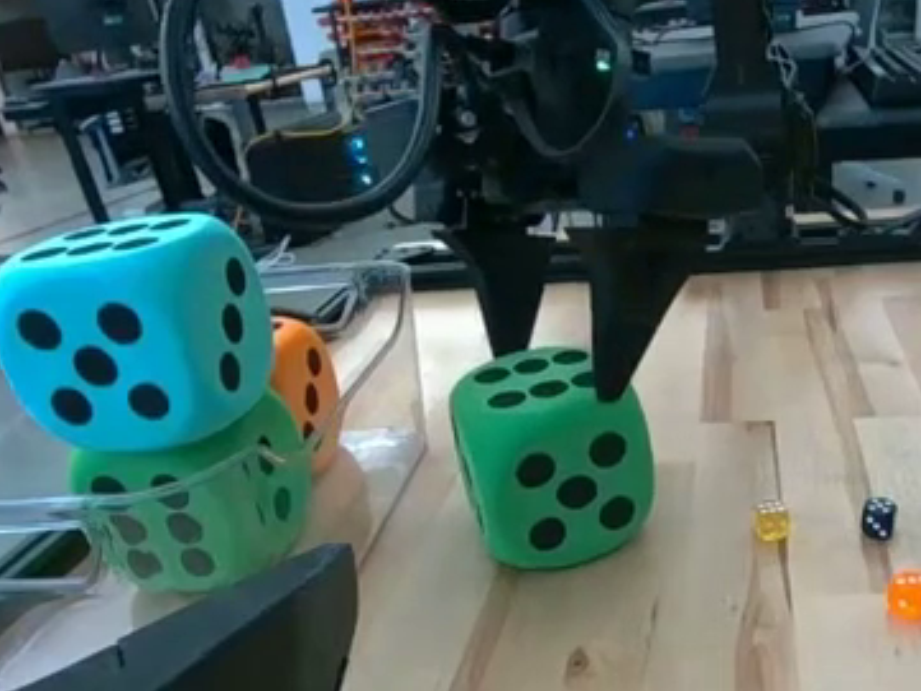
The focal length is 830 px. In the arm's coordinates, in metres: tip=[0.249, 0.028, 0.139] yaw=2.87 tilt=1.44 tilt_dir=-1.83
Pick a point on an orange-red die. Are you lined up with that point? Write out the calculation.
Orange-red die: pixel (304, 368)
Where the gripper would land, going straight down: below the image
Error right in the image ≈ -0.178 m
Error up in the image ≈ 0.339 m
Image right, in the arm's axes = (cos(yaw), sin(yaw)) = (cos(2.87), sin(2.87)) = (-0.963, 0.268)
Image up, in the arm's axes = (-sin(yaw), cos(yaw)) = (-0.268, -0.963)
Move = error right × image right + error up × image up = -0.178 × (-0.963, 0.268) + 0.339 × (-0.268, -0.963) = (0.081, -0.374) m
Target = tip + move = (0.249, 0.028) + (0.081, -0.374) = (0.330, -0.346) m
Length of the move = √(0.081² + (-0.374)²) = 0.383 m
Lined up (within 0.02 m)? 0.383 ≥ 0.02, so no
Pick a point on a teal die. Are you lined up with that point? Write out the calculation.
Teal die: pixel (118, 332)
Where the gripper would land, going straight down: below the image
Error right in the image ≈ -0.189 m
Error up in the image ≈ 0.204 m
Image right, in the arm's axes = (cos(yaw), sin(yaw)) = (cos(2.87), sin(2.87)) = (-0.963, 0.268)
Image up, in the arm's axes = (-sin(yaw), cos(yaw)) = (-0.268, -0.963)
Move = error right × image right + error up × image up = -0.189 × (-0.963, 0.268) + 0.204 × (-0.268, -0.963) = (0.127, -0.247) m
Target = tip + move = (0.249, 0.028) + (0.127, -0.247) = (0.376, -0.219) m
Length of the move = √(0.127² + (-0.247)²) = 0.278 m
Lined up (within 0.02 m)? 0.278 ≥ 0.02, so no
